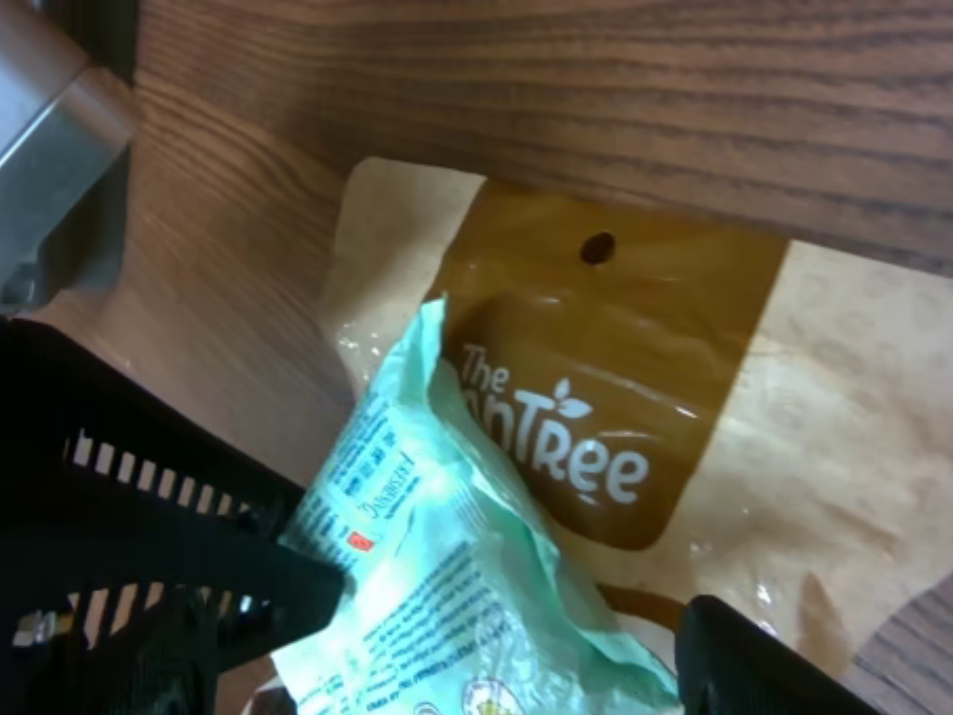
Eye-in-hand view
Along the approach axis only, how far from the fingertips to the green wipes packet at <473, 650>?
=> 0.7 in.
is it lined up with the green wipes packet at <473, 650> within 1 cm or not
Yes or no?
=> No.
